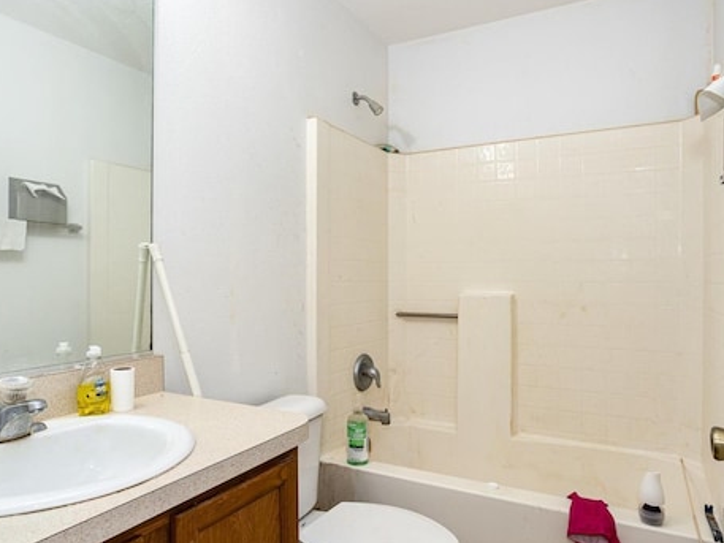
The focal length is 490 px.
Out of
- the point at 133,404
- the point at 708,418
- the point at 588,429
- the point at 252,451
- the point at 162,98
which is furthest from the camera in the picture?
the point at 588,429

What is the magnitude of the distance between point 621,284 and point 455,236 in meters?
0.79

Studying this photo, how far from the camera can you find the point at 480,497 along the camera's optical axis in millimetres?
1654

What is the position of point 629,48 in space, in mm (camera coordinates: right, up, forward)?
(1184, 985, 2123)

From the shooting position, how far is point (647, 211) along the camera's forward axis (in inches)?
80.5

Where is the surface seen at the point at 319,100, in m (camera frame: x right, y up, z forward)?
(-0.18, 0.72, 2.09)

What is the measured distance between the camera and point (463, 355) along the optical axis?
2.34 meters

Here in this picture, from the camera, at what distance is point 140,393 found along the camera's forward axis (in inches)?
50.8

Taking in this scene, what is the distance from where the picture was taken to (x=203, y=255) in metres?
1.55

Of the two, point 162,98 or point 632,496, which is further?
point 632,496

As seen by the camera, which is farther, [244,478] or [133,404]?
[133,404]

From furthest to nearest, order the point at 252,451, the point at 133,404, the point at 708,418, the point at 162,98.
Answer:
the point at 708,418 → the point at 162,98 → the point at 133,404 → the point at 252,451

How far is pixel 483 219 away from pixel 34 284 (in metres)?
1.85

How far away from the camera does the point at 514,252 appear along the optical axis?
7.57ft

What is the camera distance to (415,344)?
2.52m

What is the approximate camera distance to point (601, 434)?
2.11 metres

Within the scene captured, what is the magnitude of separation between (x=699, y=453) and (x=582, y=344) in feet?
1.99

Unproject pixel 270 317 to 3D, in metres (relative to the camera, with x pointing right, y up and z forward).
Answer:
(-0.34, -0.17, 1.82)

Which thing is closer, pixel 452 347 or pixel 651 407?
pixel 651 407

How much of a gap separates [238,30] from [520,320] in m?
1.68

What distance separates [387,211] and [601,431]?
4.75ft

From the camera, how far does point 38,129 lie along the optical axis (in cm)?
116

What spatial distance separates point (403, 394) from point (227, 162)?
4.91 ft
